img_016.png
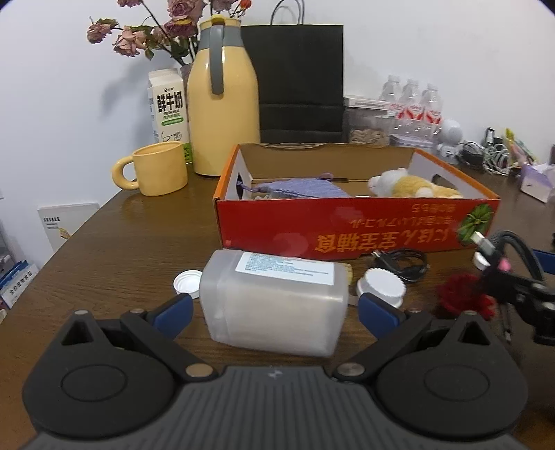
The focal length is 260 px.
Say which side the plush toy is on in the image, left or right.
right
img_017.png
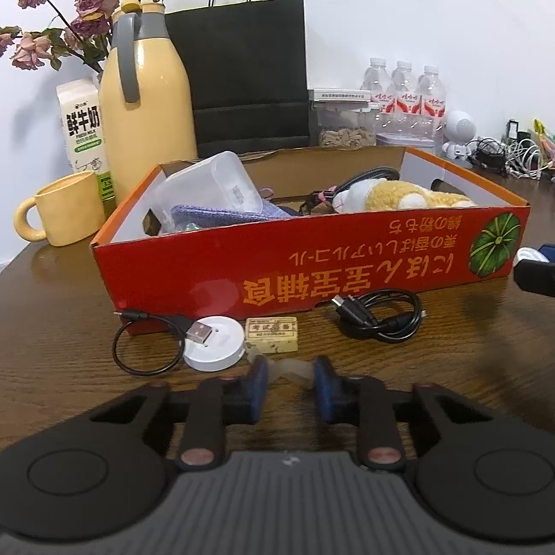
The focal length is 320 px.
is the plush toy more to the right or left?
right
